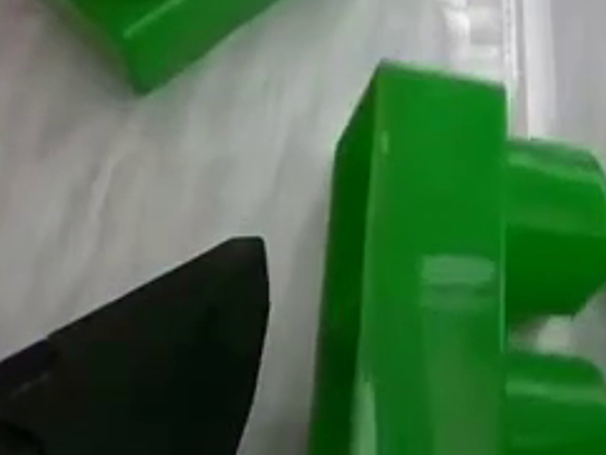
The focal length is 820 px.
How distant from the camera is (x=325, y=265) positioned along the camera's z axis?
0.398 feet

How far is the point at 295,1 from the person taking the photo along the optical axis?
142 millimetres

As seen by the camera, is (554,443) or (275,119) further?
(275,119)

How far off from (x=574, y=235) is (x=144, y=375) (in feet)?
0.18

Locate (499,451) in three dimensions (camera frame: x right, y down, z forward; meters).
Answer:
(0.021, 0.024, 0.088)

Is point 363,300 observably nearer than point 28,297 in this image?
Yes

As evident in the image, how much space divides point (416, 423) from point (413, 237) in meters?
0.02

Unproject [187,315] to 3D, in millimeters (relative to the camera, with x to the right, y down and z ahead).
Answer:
(-11, 9, 86)

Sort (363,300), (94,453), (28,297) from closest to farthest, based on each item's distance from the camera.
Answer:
(94,453), (363,300), (28,297)

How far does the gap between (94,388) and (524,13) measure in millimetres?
104

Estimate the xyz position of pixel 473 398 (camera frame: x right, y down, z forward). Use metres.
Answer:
(0.019, 0.019, 0.089)

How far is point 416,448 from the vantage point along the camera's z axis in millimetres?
87

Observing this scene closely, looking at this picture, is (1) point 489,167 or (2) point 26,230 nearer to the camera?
(1) point 489,167

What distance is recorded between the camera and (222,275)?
3.81 inches

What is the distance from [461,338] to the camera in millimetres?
90

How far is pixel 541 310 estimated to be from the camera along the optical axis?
0.353ft

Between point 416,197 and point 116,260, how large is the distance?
0.05 m

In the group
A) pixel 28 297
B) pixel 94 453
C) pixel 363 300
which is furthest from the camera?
pixel 28 297

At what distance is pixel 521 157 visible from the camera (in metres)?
0.10

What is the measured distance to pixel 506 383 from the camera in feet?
0.31

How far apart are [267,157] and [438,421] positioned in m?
0.06

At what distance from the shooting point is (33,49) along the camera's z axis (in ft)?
0.46
